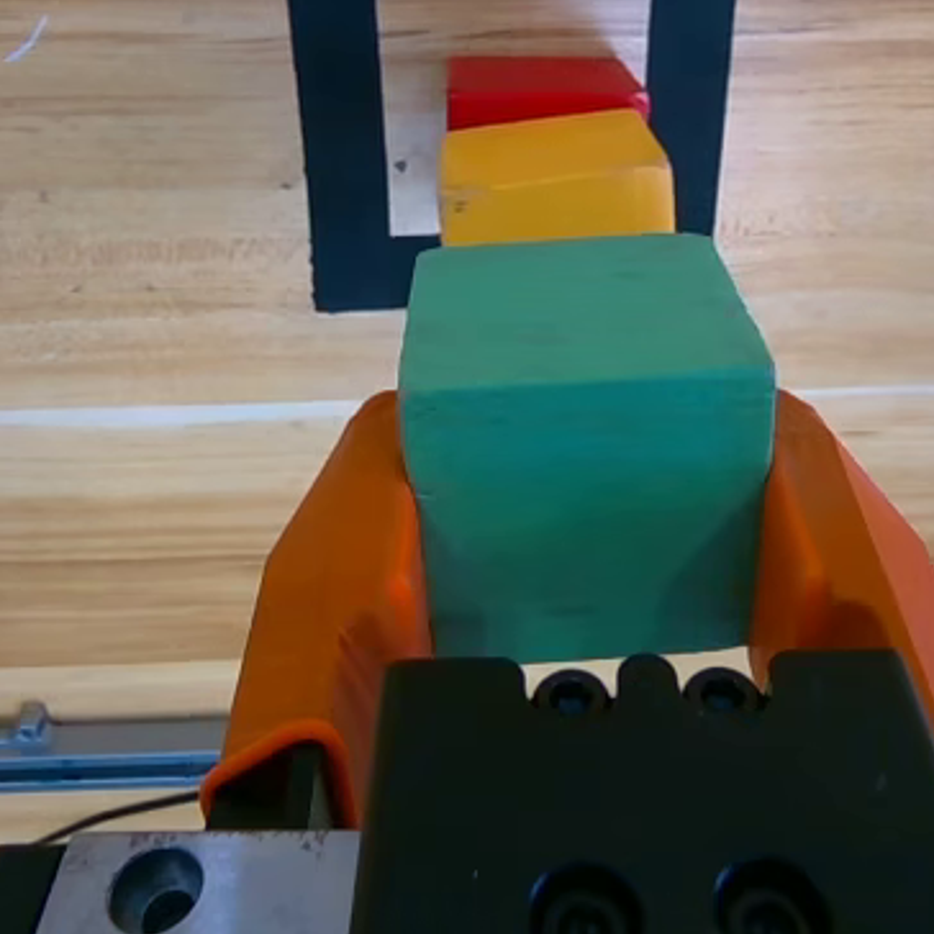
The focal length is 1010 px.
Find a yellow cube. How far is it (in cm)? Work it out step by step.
Pixel: (565, 178)
Edges: (440, 183), (668, 169)
Size in pixels = sqrt((668 - 440)**2 + (183 - 169)**2) = 228 px
Actual size ~ 3.8 cm
Depth = focal length * actual size / size in pixels = 1010 * 3.8 / 228 = 16.8 cm
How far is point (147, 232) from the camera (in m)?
0.249
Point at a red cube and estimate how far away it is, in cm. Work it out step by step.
Pixel: (522, 88)
Edges: (447, 93), (645, 93)
Size in pixels = 645 - 447 = 198 px
Actual size ~ 4.0 cm
Depth = focal length * actual size / size in pixels = 1010 * 4.0 / 198 = 20.4 cm
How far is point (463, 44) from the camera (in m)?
0.232
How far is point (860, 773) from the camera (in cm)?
7.0
